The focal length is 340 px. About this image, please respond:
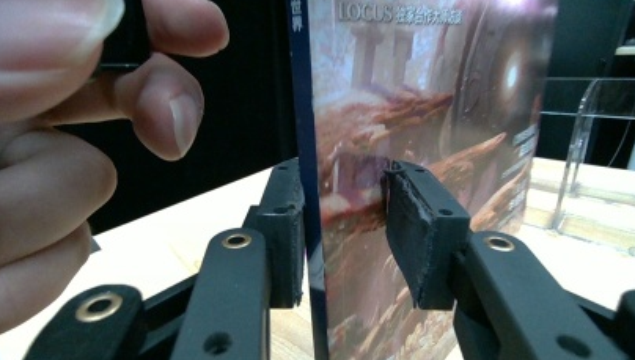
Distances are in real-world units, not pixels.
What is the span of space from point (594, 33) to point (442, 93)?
1.63 meters

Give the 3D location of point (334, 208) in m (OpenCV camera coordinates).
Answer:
(0.004, 0.007, 0.090)

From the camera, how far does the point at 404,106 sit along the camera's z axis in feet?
0.36

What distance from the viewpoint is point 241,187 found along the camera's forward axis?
0.47m

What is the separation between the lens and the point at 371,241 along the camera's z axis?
0.348 feet

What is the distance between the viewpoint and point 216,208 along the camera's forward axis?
418mm

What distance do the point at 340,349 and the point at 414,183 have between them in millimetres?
53

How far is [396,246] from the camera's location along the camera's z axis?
0.10 metres

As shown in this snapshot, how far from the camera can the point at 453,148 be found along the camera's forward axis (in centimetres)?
16.3

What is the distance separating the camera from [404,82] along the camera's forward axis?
10.6cm

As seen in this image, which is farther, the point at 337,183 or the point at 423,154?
the point at 423,154

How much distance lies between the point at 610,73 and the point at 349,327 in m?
1.64

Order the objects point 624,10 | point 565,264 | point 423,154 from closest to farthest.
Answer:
point 423,154
point 565,264
point 624,10

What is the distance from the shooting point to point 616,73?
1285mm

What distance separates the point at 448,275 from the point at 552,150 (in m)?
1.81

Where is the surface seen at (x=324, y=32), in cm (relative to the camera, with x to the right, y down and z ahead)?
(0.2, -3.3, 7.6)

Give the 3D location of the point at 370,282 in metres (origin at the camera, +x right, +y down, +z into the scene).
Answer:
(0.017, 0.033, 0.110)

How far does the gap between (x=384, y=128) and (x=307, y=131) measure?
0.095 feet

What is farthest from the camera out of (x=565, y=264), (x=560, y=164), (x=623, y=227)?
(x=560, y=164)

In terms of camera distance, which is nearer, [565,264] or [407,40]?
[407,40]

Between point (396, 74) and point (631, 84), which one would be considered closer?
point (396, 74)

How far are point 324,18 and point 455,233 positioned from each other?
55 millimetres

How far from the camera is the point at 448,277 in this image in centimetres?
7.8
